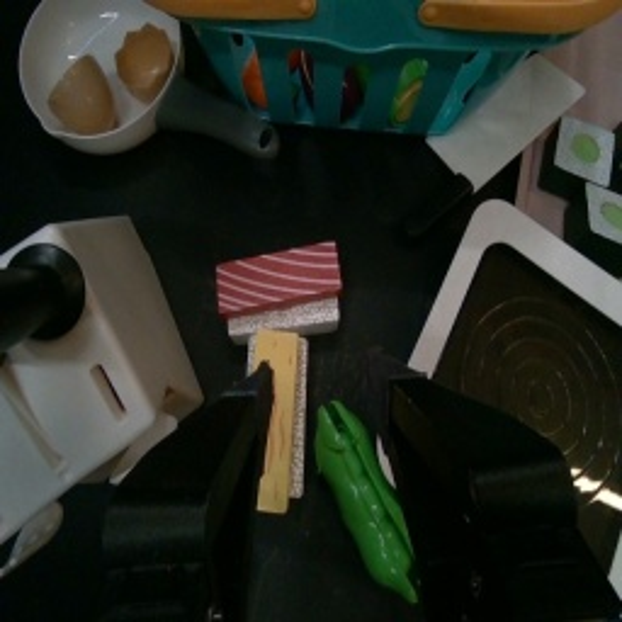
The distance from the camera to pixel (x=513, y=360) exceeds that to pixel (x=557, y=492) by 153 mm.
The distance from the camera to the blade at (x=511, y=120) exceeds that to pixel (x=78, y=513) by 55 mm.
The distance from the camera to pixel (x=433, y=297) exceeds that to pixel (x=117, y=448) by 120 mm.
